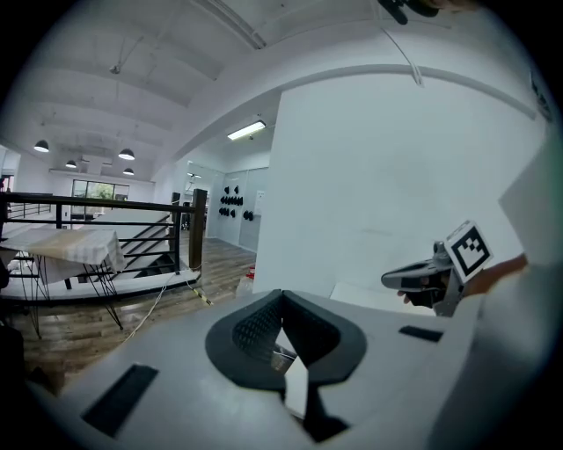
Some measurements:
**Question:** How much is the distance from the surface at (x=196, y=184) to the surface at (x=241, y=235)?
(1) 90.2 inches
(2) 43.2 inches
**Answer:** 1

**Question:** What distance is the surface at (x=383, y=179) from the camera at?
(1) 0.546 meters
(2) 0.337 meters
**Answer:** 1

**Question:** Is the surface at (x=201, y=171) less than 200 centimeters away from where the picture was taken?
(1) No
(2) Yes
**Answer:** 1

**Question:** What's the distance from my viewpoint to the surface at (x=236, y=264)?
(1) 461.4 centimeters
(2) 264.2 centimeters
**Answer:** 2

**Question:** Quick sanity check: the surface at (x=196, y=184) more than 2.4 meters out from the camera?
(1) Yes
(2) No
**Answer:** 1

